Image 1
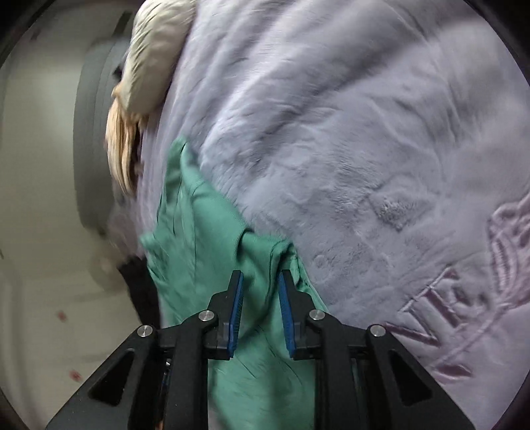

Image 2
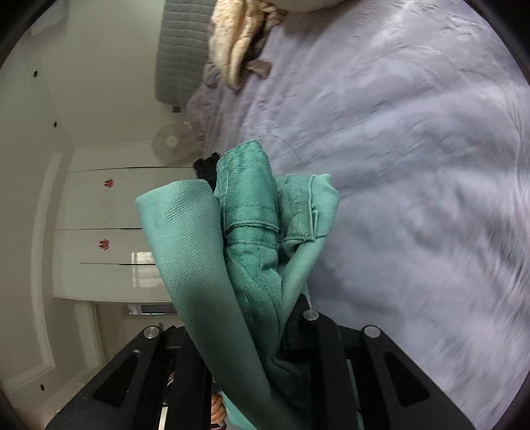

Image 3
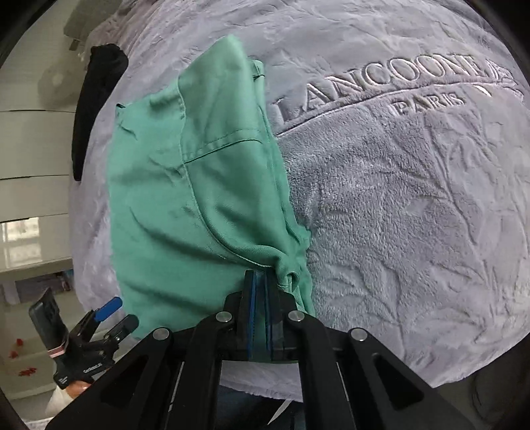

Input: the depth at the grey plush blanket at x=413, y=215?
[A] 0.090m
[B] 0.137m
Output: [A]
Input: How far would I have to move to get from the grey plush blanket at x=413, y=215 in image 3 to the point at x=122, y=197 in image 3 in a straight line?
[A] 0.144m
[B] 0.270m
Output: [B]
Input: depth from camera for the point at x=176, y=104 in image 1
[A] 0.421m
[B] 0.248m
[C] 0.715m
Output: [B]
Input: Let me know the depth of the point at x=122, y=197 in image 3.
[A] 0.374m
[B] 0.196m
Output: [B]
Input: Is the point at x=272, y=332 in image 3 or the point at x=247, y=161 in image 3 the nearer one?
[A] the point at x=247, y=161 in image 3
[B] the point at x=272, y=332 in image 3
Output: [B]
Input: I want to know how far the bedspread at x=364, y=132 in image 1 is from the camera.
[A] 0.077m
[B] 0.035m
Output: [A]
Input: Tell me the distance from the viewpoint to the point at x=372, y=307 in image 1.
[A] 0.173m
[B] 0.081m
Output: [B]
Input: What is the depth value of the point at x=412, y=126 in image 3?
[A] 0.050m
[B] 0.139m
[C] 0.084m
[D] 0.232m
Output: [C]
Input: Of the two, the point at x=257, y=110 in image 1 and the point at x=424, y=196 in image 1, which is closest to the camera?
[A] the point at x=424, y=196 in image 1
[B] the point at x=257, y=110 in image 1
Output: [A]
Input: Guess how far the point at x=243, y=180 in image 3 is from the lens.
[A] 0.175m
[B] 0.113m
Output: [B]
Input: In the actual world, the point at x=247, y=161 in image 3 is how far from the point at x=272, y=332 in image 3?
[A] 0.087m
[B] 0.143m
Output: [A]
